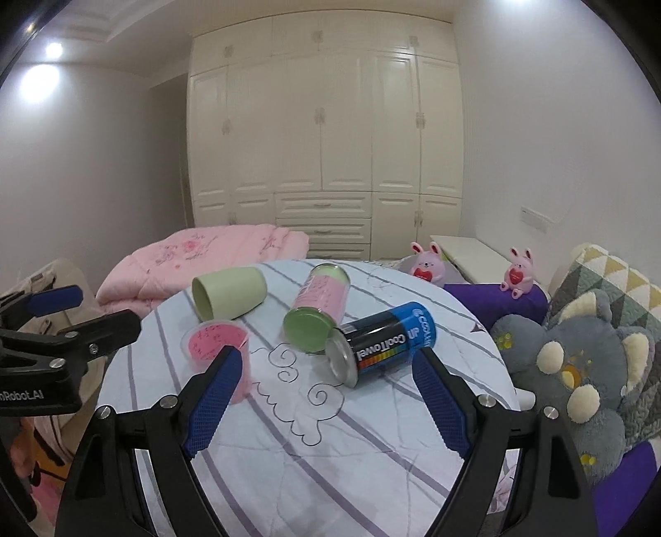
Question: Is a blue-black can visible?
Answer: yes

